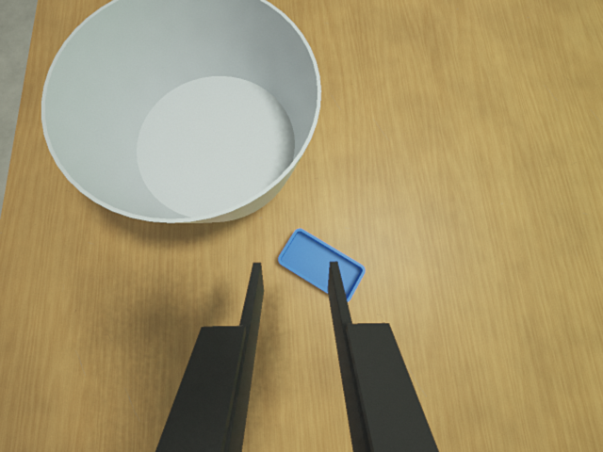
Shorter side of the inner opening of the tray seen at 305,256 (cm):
2.9 centimetres
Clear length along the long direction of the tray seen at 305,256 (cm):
6.0 centimetres
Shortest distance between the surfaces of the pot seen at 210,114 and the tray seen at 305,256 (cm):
3.2 centimetres
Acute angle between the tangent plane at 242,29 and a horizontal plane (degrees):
78°
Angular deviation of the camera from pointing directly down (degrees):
11°
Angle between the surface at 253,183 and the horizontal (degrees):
0°
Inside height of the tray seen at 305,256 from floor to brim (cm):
0.8 centimetres
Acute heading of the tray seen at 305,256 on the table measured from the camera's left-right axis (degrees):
31°
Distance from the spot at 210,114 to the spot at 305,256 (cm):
15.5 centimetres
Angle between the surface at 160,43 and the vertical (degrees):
13°
